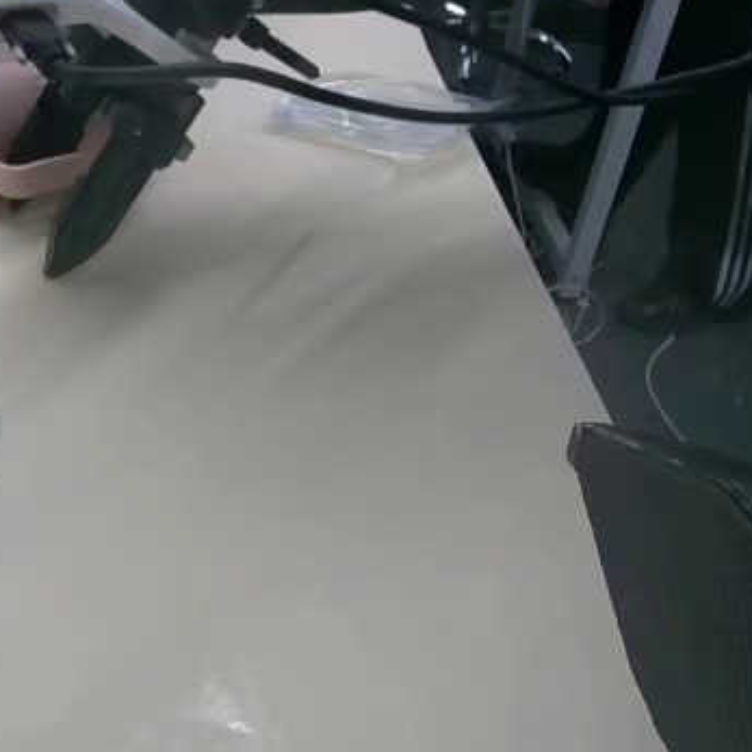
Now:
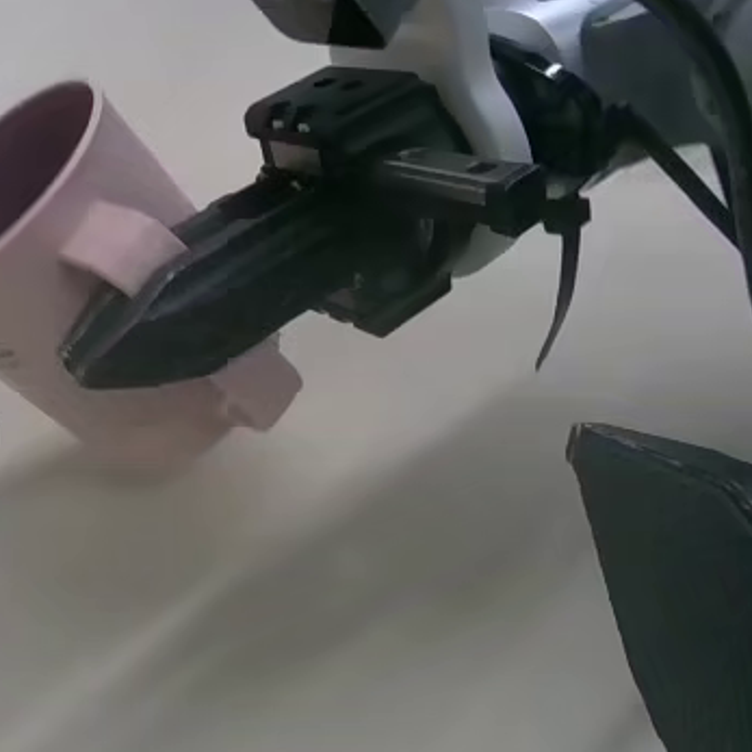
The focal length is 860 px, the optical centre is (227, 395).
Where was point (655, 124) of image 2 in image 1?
moved
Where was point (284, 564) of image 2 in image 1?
[117, 690]
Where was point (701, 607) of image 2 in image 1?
on the gripper
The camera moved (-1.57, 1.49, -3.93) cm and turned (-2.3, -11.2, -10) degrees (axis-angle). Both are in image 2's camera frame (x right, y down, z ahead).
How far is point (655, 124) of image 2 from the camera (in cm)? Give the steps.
In image 1: it moved, so can't triangulate
Depth ≈ 24.2 cm
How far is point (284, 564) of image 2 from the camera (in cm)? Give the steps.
In image 1: (117, 690)
Lens distortion: small
Without the rotation = (117, 690) rotated by (2.3, 11.2, 10) degrees = (240, 640)
Disparity in y = 640 − 564 = 76 px
Pixels from centre = 640 − 395 = 245 px
Depth = (focal length × move down − pixels from centre × move ahead) / disparity = (860 × 1.49 − 245 × (-3.93)) / 76 = (1281.4 − (-962.85)) / 76 = 2244.25 / 76 = 29.5 cm
